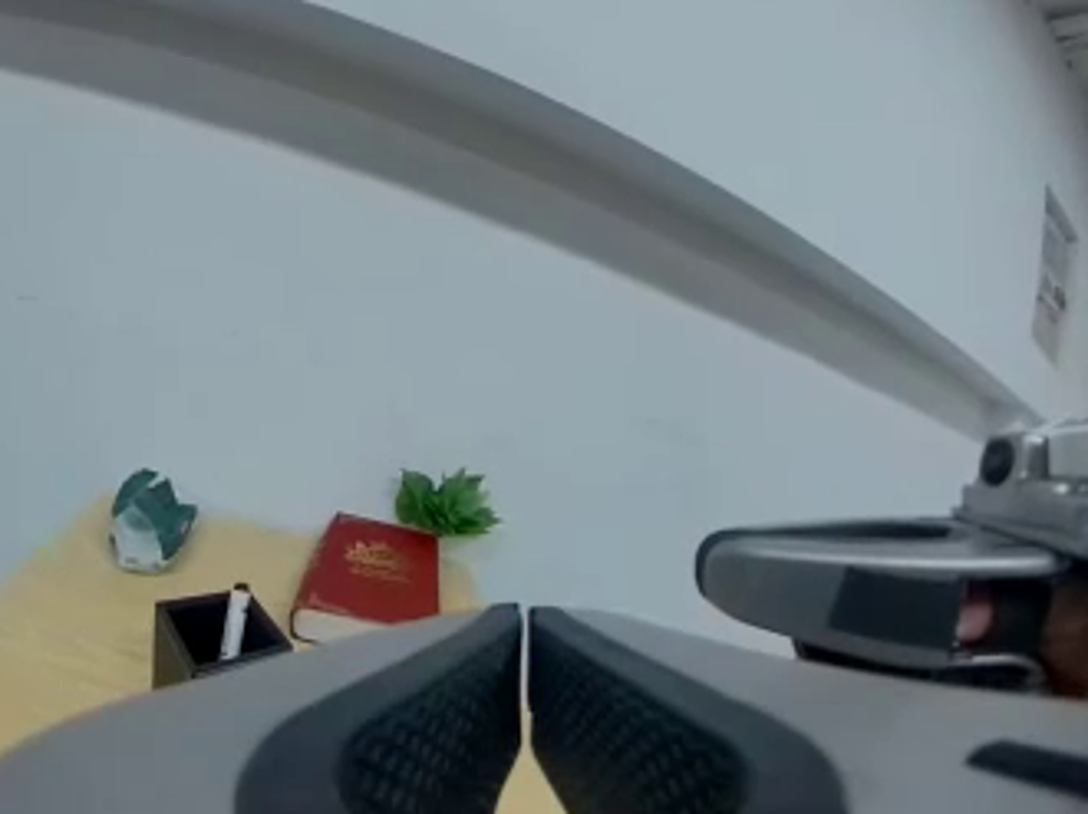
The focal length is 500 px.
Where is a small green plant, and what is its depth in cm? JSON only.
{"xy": [446, 505], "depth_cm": 81.2}
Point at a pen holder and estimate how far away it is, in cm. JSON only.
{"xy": [189, 624], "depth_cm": 35.6}
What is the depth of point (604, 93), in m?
0.675
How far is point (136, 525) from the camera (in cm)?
50.3
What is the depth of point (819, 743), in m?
0.049
